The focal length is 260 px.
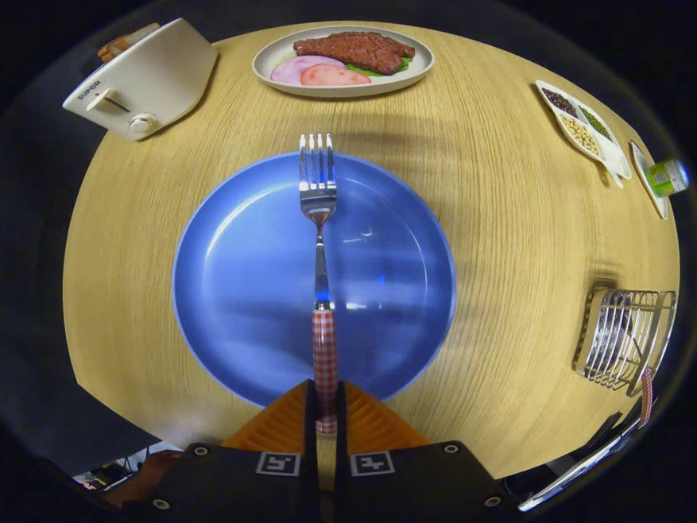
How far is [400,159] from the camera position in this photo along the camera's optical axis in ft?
0.657

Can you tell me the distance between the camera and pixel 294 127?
0.212m

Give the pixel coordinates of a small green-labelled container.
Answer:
[668,176]

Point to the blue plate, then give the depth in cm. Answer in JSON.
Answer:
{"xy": [241, 277], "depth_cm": 19.1}

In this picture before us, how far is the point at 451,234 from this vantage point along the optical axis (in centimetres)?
18.9

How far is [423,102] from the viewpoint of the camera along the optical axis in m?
0.205

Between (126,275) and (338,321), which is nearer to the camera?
(338,321)

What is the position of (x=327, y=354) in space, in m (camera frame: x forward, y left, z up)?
(0.123, 0.010, -0.054)

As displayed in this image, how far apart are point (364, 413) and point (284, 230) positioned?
15.2 centimetres

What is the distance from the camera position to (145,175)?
22.2 centimetres

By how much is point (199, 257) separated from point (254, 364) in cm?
10.9

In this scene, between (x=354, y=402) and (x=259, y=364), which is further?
(x=259, y=364)

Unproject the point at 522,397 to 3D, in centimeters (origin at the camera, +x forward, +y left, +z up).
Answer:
(16.5, -16.3, -13.5)

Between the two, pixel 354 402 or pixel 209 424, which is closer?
pixel 354 402

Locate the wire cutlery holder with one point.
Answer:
(624,339)

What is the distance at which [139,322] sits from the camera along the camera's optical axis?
0.673ft

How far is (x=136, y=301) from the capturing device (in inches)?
8.17

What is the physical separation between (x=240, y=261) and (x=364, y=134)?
16.3 centimetres

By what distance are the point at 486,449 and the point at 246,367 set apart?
0.821 ft

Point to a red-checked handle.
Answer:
[646, 397]

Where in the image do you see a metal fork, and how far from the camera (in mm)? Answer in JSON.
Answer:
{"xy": [319, 222], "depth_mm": 154}

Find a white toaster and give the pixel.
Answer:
(145,79)

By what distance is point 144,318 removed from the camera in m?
0.205
